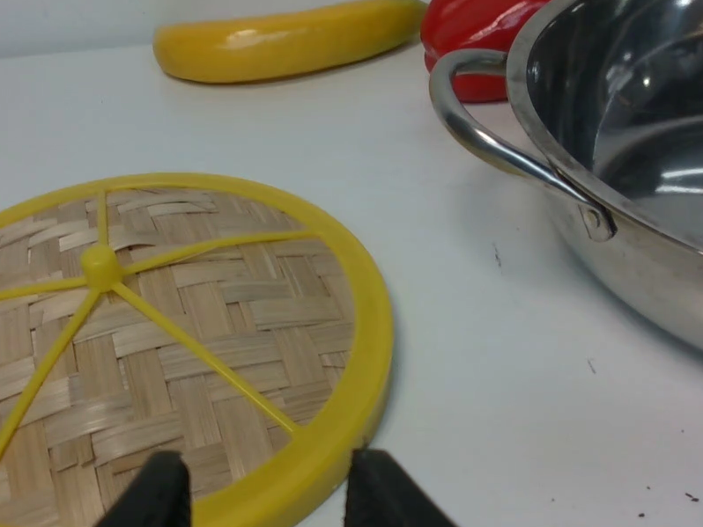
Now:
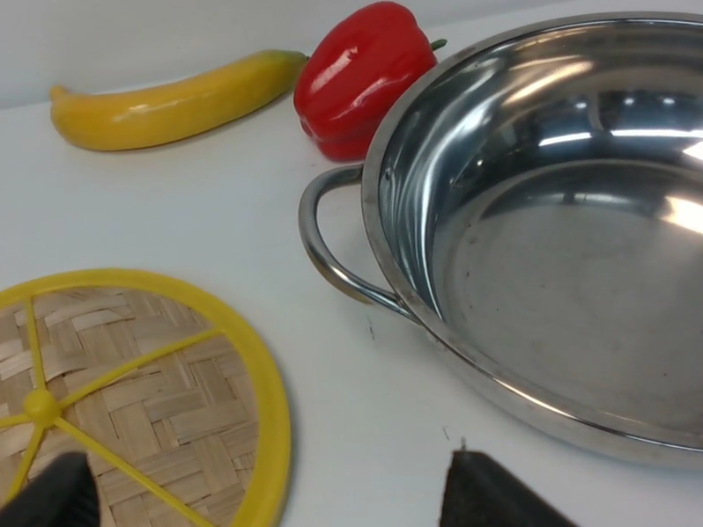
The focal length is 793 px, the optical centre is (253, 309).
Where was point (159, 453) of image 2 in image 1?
[232, 335]
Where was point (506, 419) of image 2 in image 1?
[670, 357]
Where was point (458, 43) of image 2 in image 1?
hidden
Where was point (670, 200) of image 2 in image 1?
out of view
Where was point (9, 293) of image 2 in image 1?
[82, 186]
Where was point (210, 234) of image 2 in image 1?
[312, 159]
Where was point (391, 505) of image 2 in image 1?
[518, 434]
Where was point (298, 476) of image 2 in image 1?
[398, 392]
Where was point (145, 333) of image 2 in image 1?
[230, 225]
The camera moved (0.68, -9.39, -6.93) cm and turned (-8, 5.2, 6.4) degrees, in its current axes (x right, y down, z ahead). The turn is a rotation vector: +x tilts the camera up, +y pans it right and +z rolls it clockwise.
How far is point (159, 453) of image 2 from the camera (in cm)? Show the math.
In image 1: (232, 335)
Lens distortion: small
Without the rotation = (232, 335) rotated by (8, -5.2, -6.4) degrees = (156, 230)
Shift in y = 230 - 453 = -223 px
Pixels from centre = 230 - 309 = -79 px
Depth = (focal length * move down - pixels from centre * move ahead) / shift = (793 * (-9.39) - (-79) * (-6.93)) / (-223) = (-7446.27 - 547.47) / (-223) = -7993.74 / (-223) = 35.8 cm
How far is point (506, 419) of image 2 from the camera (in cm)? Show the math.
In image 1: (670, 357)
Lens distortion: small
Without the rotation = (670, 357) rotated by (8, -5.2, -6.4) degrees = (581, 205)
Shift in y = 205 - 419 = -214 px
Pixels from centre = 205 - 309 = -104 px
Depth = (focal length * move down - pixels from centre * move ahead) / shift = (793 * (-9.39) - (-104) * (-6.93)) / (-214) = (-7446.27 - 720.72) / (-214) = -8166.99 / (-214) = 38.2 cm
